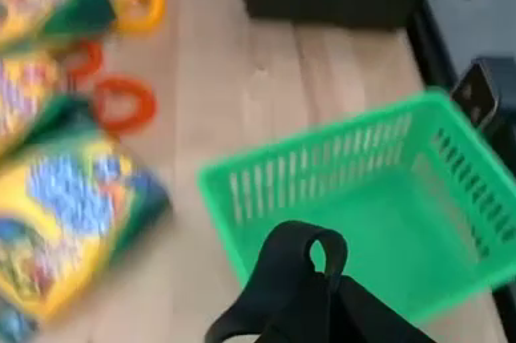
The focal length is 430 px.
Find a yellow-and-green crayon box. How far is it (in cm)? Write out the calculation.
Location: (41, 226)
Endpoints: (4, 166), (105, 264)
Apparent span = sqrt((105 - 4)^2 + (264 - 166)^2) = 141 px
True span: about 8.2 cm
Depth = focal length * true span / apparent span = 430 * 8.2 / 141 = 25.0 cm
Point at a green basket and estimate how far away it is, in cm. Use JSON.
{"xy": [392, 177], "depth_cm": 29.2}
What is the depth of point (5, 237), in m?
0.228
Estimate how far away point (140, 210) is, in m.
0.242
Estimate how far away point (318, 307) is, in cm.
8.4
